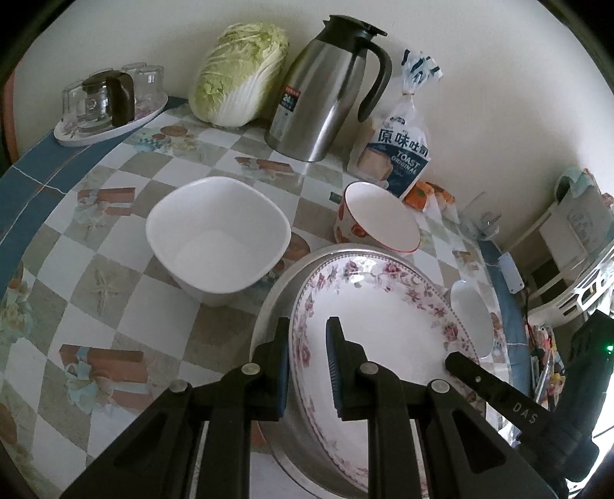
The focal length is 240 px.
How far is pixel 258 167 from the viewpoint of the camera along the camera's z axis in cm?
33.5

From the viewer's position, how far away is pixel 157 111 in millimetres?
321

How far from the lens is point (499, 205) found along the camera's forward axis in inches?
20.08

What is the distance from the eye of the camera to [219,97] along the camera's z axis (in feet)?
0.961

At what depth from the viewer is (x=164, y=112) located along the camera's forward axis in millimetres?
338

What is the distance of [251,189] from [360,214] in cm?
16.3

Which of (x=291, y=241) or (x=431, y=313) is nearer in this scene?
(x=431, y=313)

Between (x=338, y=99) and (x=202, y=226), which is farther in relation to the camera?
(x=338, y=99)

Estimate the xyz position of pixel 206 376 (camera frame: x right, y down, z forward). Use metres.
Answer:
(-0.082, 0.092, 0.165)

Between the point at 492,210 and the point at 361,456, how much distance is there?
0.617 metres

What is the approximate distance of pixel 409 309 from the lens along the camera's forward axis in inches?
7.89

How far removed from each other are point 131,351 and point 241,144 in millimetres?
353

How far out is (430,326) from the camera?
0.195 metres

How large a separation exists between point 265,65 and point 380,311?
1.242 feet

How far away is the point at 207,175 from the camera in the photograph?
28.8cm

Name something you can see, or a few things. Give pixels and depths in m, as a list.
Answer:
- plate [384, 330]: 0.181 m
- pan [276, 303]: 0.135 m

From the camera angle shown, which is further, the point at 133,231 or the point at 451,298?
the point at 451,298

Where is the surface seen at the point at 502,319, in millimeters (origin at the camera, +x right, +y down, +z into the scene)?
(444, 124, 383)
